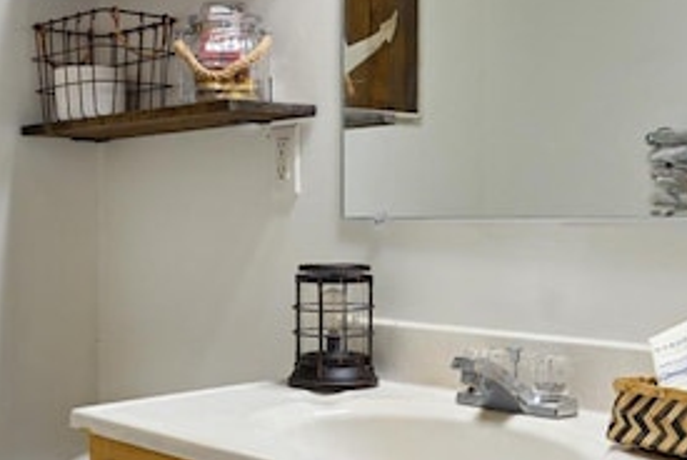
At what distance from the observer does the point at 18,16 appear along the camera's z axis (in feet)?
6.91

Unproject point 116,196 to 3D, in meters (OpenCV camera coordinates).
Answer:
(-0.47, -0.07, 2.21)

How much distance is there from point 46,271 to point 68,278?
2.1 inches

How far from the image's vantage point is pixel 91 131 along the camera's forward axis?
77.5 inches

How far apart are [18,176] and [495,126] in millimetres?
1018

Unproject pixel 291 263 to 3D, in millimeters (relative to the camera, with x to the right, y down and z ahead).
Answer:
(-91, 58, 1847)

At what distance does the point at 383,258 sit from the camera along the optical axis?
5.58 feet

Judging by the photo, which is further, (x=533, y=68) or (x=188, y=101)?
(x=188, y=101)

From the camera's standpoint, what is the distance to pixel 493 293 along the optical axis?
5.12 feet

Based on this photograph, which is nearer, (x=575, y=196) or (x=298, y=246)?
(x=575, y=196)

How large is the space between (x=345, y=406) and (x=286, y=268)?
1.35 ft

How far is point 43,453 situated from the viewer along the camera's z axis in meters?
2.15

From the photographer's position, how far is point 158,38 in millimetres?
2069

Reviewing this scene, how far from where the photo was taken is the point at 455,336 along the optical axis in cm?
158

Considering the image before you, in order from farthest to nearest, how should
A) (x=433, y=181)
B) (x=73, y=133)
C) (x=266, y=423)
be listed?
1. (x=73, y=133)
2. (x=433, y=181)
3. (x=266, y=423)

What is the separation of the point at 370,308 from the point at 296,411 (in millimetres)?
271

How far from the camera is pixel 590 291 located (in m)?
1.45

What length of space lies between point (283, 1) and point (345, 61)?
7.4 inches

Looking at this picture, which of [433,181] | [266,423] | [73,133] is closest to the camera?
[266,423]

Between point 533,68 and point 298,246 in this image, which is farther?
point 298,246

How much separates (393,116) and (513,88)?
21 cm

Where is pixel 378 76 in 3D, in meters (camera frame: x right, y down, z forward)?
(0.06, -0.24, 1.70)

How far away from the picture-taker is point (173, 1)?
206 cm
